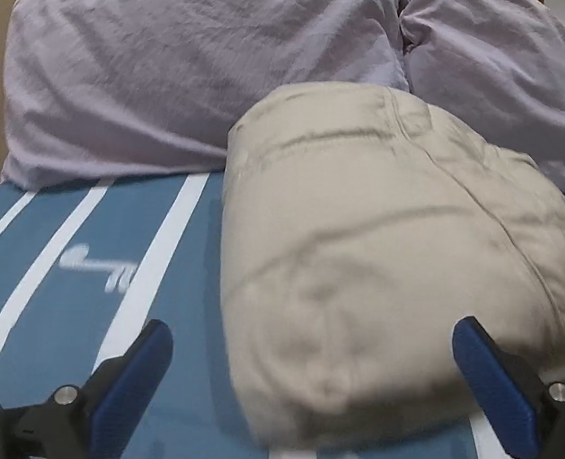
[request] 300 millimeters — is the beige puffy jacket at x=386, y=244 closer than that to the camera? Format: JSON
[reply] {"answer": true}
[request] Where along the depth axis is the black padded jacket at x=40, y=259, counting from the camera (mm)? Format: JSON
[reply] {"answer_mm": null}
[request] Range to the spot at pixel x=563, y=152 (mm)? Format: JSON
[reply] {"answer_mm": 374}
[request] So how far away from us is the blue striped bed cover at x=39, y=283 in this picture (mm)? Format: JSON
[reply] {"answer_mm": 268}
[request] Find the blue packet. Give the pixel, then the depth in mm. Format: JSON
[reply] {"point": null, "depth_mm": null}
